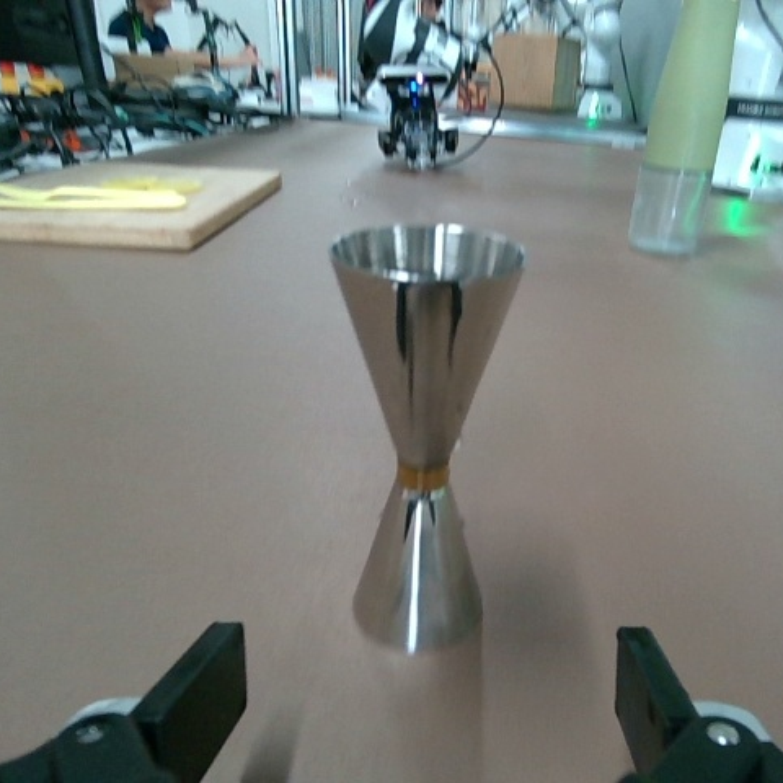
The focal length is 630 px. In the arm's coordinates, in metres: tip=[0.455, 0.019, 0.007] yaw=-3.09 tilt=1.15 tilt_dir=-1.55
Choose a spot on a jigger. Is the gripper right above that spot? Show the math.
Jigger: pixel (421, 473)
Where the gripper would land: (432, 684)
Error right in the picture ≈ -0.006 m
Error up in the picture ≈ 0.026 m
Picture right, in the arm's axes = (cos(yaw), sin(yaw)) = (cos(-3.09), sin(-3.09)) = (-0.999, -0.052)
Picture up, in the arm's axes = (-sin(yaw), cos(yaw)) = (0.052, -0.999)
Move = error right × picture right + error up × picture up = -0.006 × (-0.999, -0.052) + 0.026 × (0.052, -0.999) = (0.007, -0.026) m
New position = tip + move = (0.455, 0.019) + (0.007, -0.026) = (0.462, -0.007) m
Distance to move = √(0.007² + (-0.026)²) = 0.027 m
Lined up (within 0.02 m)? 0.027 ≥ 0.02, so no
